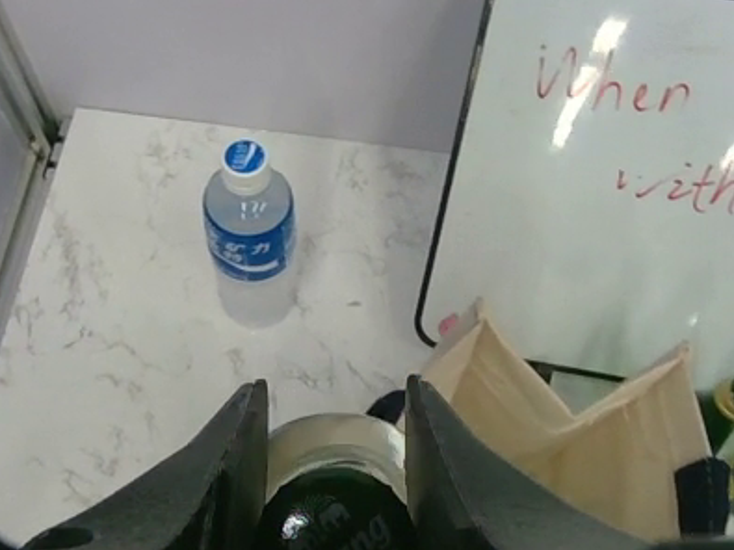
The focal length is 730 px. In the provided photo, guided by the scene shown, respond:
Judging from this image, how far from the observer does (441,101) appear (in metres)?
0.65

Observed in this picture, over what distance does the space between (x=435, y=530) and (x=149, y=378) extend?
0.55m

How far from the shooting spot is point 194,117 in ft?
2.32

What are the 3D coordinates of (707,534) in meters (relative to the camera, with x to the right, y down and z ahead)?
(0.155, 0.118, 0.329)

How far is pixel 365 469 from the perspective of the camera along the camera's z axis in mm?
116

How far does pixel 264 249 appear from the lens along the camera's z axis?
49.6 centimetres

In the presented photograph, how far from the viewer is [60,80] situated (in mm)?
671

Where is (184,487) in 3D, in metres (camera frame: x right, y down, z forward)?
(-0.023, 0.027, 0.089)

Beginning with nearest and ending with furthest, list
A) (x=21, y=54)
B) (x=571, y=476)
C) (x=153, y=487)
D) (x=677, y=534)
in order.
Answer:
(x=153, y=487), (x=677, y=534), (x=571, y=476), (x=21, y=54)

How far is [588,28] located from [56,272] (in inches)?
18.42

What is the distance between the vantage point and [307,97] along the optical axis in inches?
26.13

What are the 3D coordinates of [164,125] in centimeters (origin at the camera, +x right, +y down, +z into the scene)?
(-19.6, -14.4, 70.4)

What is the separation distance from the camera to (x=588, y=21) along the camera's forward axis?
1.636ft

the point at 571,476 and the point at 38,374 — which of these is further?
the point at 38,374

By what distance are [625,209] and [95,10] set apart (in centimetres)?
44.6

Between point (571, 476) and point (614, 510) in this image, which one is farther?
point (571, 476)

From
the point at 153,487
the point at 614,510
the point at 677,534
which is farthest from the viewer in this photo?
the point at 614,510

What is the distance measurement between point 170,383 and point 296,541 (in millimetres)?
517

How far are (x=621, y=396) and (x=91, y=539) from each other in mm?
337

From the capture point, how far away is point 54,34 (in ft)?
2.03

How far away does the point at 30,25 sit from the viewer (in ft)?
2.00

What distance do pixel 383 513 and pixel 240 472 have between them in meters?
0.02

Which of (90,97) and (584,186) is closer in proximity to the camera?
(584,186)
